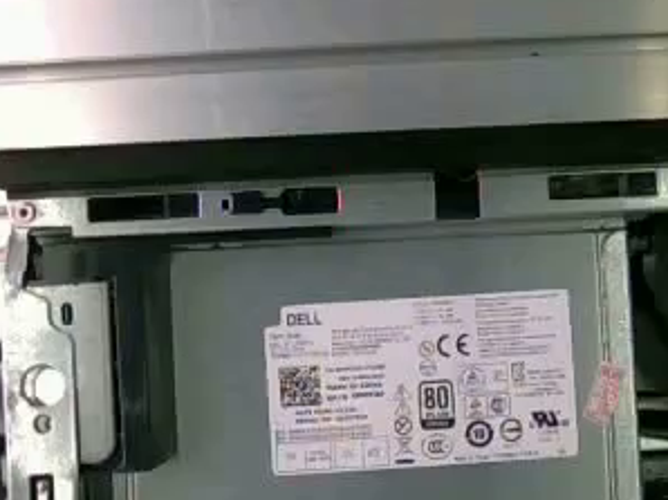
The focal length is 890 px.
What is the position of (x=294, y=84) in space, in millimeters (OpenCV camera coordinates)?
(-17, -71, 388)

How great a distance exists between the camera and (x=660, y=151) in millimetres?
216

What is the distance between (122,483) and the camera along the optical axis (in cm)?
22.2

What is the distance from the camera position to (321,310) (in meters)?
0.224

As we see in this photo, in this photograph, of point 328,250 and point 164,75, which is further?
point 164,75

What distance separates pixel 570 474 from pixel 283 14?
24.5 cm

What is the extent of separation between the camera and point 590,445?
0.727ft

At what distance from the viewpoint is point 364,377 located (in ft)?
0.733

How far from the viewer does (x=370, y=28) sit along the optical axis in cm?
38.9

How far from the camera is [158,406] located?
21.8 centimetres

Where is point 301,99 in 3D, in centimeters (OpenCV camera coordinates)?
(-1.4, -6.5, 38.7)

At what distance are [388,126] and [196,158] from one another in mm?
182

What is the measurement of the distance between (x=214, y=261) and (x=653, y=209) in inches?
4.32

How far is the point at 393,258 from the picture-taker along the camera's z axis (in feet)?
0.737

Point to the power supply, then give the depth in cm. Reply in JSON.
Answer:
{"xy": [391, 384], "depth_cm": 22.3}

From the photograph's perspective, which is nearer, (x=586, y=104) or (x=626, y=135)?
(x=626, y=135)

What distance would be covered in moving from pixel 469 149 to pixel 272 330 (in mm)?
66
